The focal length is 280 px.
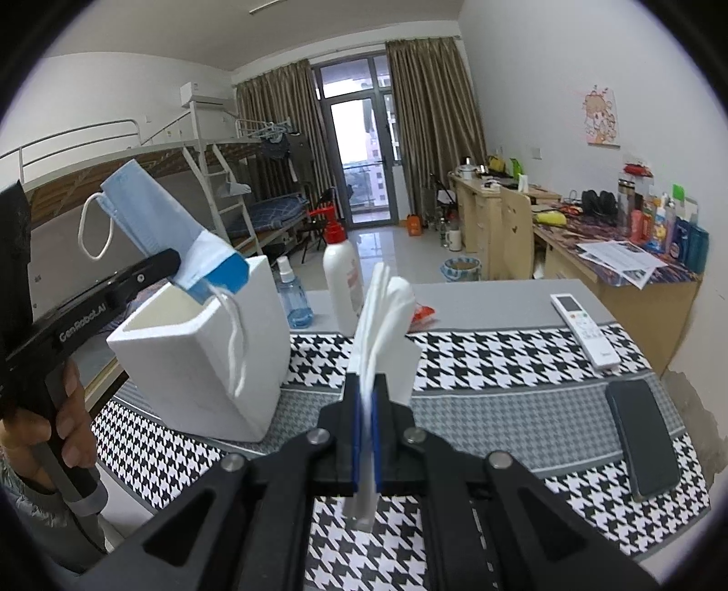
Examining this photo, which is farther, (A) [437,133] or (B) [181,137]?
(A) [437,133]

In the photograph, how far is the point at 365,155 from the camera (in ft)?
11.58

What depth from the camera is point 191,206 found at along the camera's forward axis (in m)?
2.62

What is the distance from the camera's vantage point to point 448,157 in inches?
125.47

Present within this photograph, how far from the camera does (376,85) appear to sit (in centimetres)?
292.7

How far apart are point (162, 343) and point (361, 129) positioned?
4045mm

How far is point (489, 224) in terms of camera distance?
161.6cm

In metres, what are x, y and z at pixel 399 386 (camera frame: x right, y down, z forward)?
(0.017, 0.038, 0.136)

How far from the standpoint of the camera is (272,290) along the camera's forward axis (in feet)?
1.13

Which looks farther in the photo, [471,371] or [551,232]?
[551,232]

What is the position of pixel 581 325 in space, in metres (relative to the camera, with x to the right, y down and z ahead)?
(0.328, 0.023, 0.328)

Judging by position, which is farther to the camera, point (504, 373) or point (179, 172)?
point (179, 172)

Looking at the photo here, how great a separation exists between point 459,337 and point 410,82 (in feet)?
12.47

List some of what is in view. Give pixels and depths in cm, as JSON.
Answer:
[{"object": "black-and-white houndstooth tablecloth", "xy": [501, 355], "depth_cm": 34.7}, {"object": "white foam box", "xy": [200, 359], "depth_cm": 21.4}, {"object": "white bottle", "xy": [341, 282], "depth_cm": 39.8}]

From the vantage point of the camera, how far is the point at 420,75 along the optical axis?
8.555 ft

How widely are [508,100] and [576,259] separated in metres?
2.29

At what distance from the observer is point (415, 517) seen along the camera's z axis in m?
0.19

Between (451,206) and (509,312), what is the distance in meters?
2.79
